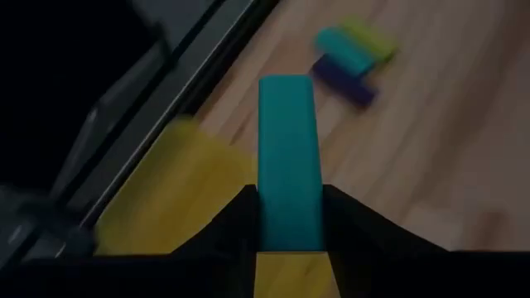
Operator: will need to grip the purple block, how wide is it
[A] 2 cm
[B] 1 cm
Robot: A
Operator: How long does the purple block measure from end to end?
[A] 5 cm
[B] 18 cm
[C] 7 cm
[D] 12 cm
Robot: C
